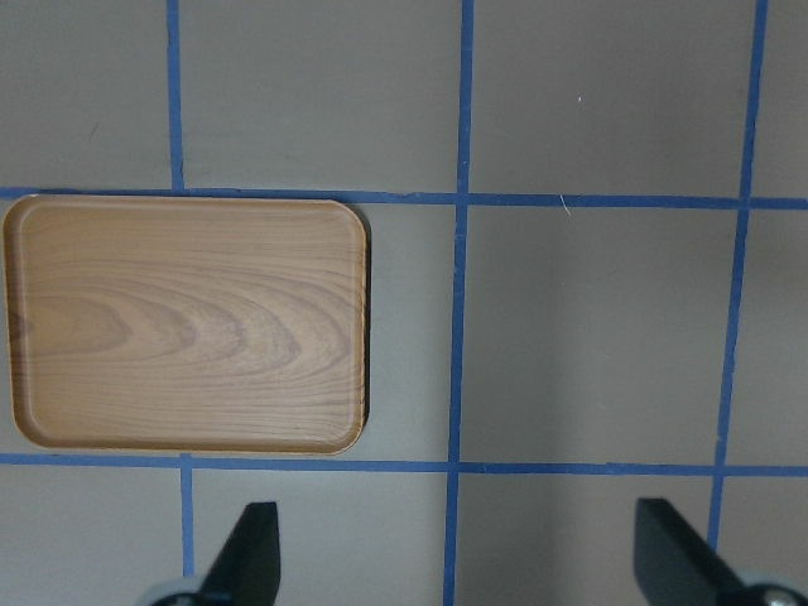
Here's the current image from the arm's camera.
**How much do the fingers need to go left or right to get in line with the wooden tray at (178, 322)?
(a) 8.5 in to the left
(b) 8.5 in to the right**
(a) 8.5 in to the left

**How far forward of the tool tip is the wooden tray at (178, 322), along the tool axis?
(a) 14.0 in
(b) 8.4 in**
(a) 14.0 in

